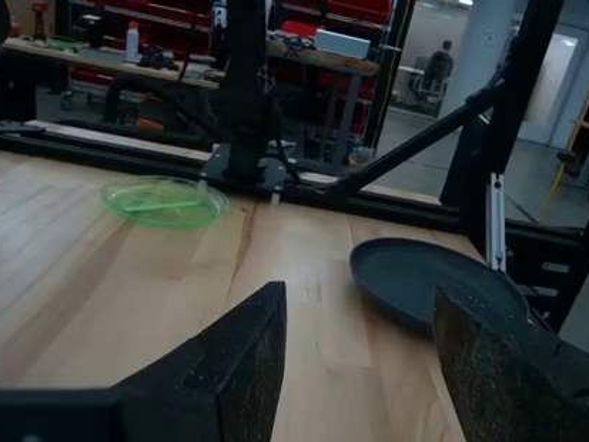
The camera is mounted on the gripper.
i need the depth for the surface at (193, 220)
58.5cm.

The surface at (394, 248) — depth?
57.3cm.

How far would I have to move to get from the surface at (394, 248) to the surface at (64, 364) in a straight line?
38.0cm.

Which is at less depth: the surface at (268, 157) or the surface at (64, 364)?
The surface at (64, 364).

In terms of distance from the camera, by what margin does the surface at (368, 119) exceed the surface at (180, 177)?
322.5cm.

